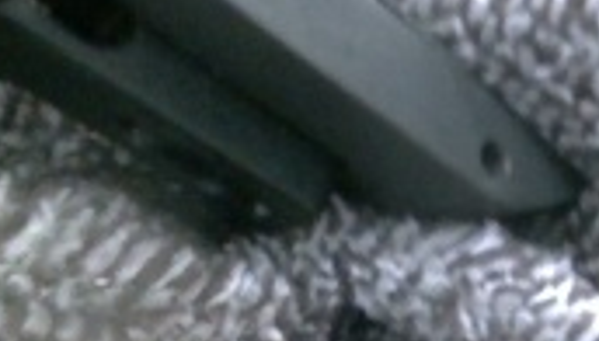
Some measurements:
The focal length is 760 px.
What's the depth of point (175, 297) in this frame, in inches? 2.2 inches from the camera.
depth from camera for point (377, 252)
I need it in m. The depth is 0.058 meters.
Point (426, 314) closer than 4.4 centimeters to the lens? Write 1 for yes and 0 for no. 0
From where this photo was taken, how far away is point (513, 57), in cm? Around 5.3 centimeters.
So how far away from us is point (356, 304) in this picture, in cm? Around 6.0 centimeters.
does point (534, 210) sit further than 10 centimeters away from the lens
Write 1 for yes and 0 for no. 0
